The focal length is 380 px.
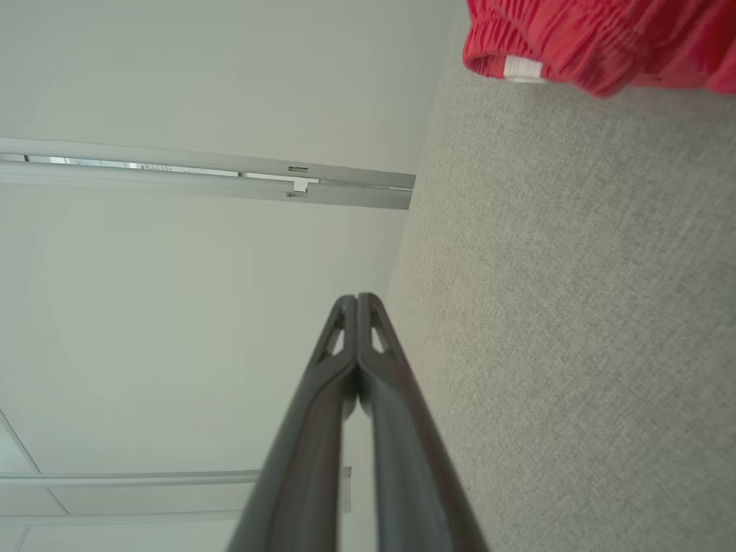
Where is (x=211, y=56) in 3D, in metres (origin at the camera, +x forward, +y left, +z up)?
(0.565, 0.244, 0.343)

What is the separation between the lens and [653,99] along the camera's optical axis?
5.58 inches

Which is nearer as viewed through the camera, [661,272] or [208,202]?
[661,272]

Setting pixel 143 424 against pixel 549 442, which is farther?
pixel 143 424

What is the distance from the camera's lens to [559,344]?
0.596ft

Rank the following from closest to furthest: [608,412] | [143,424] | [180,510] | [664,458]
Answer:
[664,458], [608,412], [143,424], [180,510]

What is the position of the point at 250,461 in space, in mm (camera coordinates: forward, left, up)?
(1176, 374, -593)

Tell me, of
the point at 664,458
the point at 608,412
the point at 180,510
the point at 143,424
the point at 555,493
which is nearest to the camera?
the point at 664,458

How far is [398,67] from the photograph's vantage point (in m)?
0.628

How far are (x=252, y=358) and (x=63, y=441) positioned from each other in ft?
2.069

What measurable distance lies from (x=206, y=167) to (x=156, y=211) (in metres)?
0.134

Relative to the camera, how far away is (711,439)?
12.1cm

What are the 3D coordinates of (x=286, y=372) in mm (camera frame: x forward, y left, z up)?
(975, 213, -252)

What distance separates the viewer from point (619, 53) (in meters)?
0.096

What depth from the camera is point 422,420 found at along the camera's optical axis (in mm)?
65

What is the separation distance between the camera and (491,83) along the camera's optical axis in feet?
0.831

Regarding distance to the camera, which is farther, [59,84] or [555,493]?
[59,84]

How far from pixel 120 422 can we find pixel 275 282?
63.4cm

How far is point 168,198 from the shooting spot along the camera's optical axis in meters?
0.672

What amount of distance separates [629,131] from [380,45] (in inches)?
22.01

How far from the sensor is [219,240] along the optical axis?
736 millimetres

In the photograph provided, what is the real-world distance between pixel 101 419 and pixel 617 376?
3.954 feet

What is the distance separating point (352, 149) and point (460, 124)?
1.392 ft
